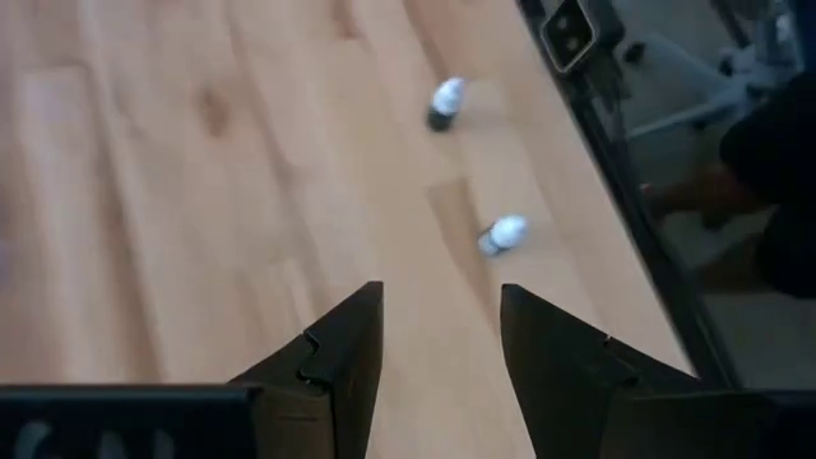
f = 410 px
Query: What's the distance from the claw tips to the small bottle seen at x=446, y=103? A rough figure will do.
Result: 19cm
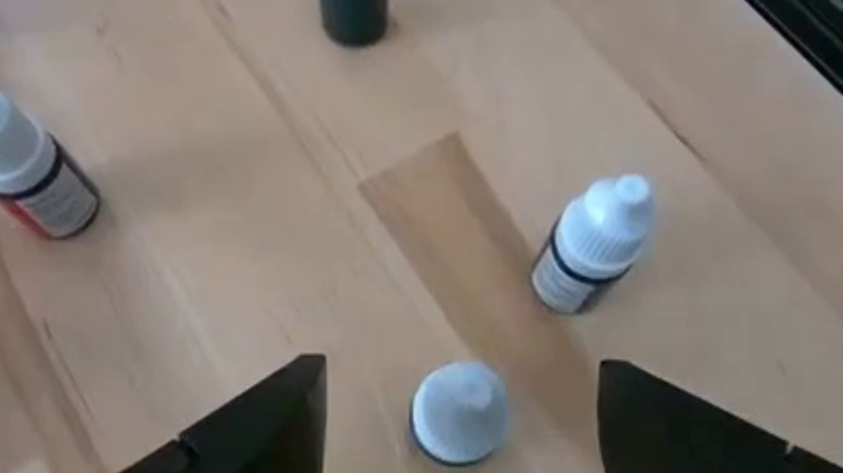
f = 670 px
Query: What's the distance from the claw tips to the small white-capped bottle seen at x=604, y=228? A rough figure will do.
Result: 4cm
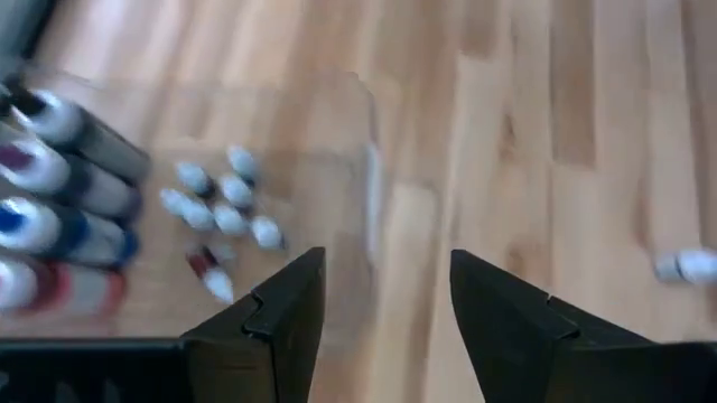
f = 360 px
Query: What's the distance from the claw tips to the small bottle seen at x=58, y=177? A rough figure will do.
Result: 23cm
